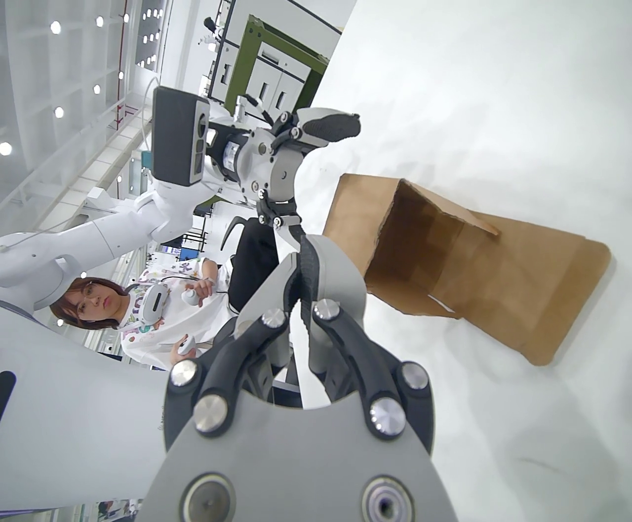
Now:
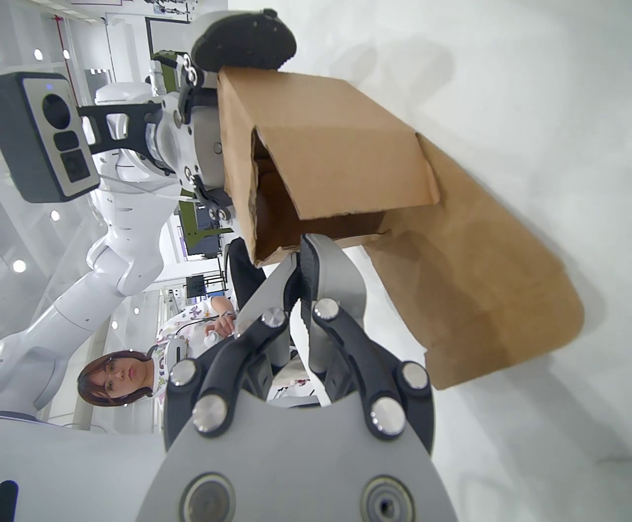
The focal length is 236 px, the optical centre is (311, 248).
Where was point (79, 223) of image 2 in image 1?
[82, 130]
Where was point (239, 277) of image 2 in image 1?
[245, 257]
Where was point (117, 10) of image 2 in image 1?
out of view
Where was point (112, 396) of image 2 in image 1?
[81, 317]
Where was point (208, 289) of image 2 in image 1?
[184, 244]
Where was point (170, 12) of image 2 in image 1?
out of view
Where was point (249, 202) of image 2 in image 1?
[368, 251]
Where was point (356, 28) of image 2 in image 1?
[462, 154]
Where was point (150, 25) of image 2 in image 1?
out of view
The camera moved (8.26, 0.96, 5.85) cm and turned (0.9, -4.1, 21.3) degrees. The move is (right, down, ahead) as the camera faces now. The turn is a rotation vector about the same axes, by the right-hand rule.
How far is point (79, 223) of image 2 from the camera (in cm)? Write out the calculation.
In image 1: (82, 130)
Lens distortion: too large to triangulate
Depth ≈ 475.8 cm
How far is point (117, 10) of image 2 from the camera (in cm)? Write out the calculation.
In image 1: out of view, so can't triangulate
Depth ≈ 371.1 cm
